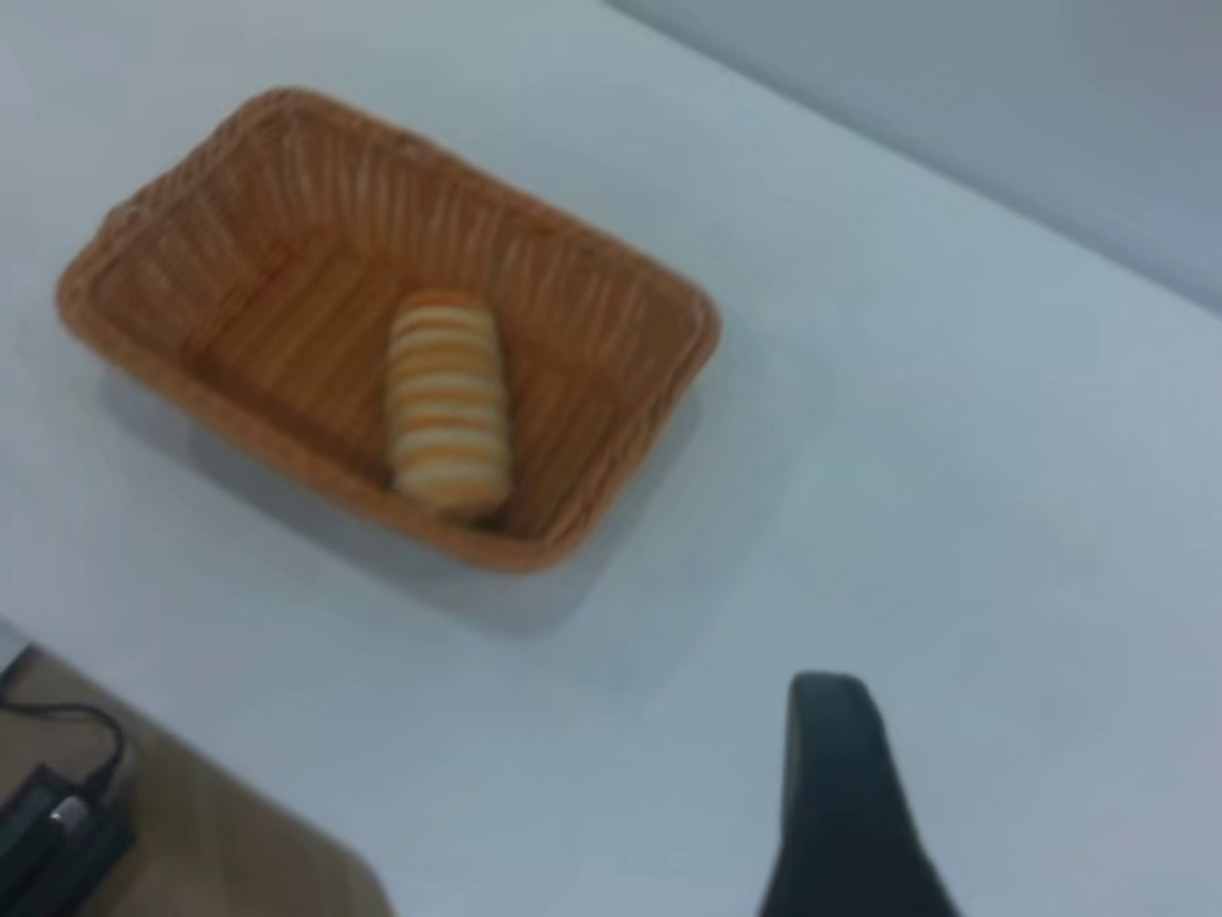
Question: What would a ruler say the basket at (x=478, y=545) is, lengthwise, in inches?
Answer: It's about 11.7 inches long.

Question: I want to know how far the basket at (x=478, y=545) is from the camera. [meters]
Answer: Depth: 0.542 meters.

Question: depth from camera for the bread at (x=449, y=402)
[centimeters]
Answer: Close to 60.7 centimeters.

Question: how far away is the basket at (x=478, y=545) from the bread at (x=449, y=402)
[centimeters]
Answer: Around 9.8 centimeters.

